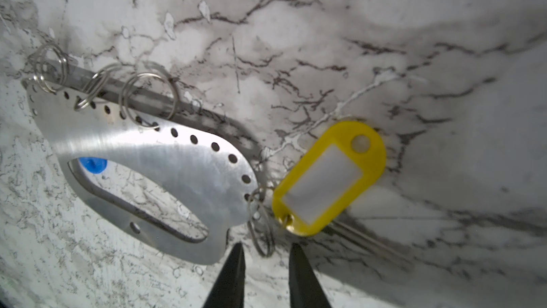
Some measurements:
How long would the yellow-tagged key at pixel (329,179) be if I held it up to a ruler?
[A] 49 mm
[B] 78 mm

[A]

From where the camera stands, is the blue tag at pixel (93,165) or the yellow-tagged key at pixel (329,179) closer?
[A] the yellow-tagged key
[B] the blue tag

[A]

